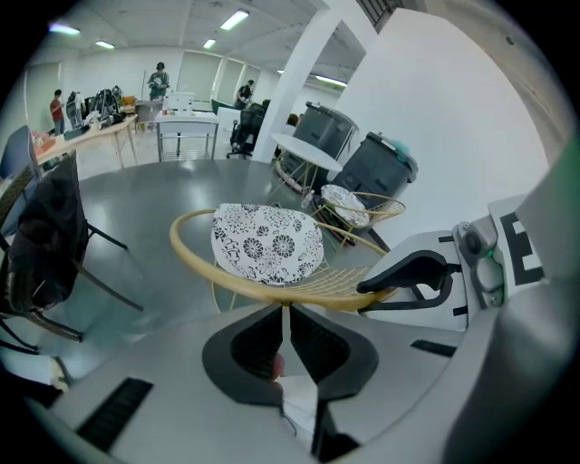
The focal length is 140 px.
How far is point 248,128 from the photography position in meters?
1.795

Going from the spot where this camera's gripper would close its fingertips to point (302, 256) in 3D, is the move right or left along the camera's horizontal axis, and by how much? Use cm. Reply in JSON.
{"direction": "right", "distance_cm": 3.4}

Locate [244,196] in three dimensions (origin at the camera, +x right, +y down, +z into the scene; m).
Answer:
(-0.459, -0.365, 1.302)

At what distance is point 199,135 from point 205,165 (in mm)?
367

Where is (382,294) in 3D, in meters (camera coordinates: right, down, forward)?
(0.100, 0.068, 0.125)

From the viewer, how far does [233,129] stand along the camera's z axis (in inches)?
76.45

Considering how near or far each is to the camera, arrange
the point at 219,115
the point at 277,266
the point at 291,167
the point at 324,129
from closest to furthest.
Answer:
the point at 277,266 < the point at 324,129 < the point at 291,167 < the point at 219,115

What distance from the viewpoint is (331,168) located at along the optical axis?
689mm

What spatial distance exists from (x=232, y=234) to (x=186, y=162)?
162.3 cm

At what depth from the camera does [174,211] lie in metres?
0.875

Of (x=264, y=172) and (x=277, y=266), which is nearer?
(x=277, y=266)

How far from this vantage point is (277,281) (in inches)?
15.48

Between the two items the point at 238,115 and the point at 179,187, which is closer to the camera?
the point at 179,187

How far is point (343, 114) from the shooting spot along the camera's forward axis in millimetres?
1172

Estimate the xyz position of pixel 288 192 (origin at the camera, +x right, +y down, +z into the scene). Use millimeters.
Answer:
(-22, -503, 1670)

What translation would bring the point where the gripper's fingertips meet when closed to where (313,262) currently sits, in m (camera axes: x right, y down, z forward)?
(0.071, 0.050, 0.358)

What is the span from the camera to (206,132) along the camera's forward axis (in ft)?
4.032

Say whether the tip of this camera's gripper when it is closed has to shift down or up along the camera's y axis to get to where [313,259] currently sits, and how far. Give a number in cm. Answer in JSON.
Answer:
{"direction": "down", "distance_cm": 4.1}

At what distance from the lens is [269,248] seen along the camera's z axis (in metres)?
0.451

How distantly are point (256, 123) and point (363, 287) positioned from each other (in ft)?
7.917

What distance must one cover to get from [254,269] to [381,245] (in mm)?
2011

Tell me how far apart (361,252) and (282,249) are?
4.409 ft

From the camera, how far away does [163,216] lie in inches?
31.88

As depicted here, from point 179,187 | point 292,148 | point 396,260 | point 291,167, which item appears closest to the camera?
point 396,260

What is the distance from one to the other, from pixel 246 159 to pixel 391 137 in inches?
93.56

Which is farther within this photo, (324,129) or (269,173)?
(269,173)

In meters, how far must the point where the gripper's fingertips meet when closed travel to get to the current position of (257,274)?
0.290
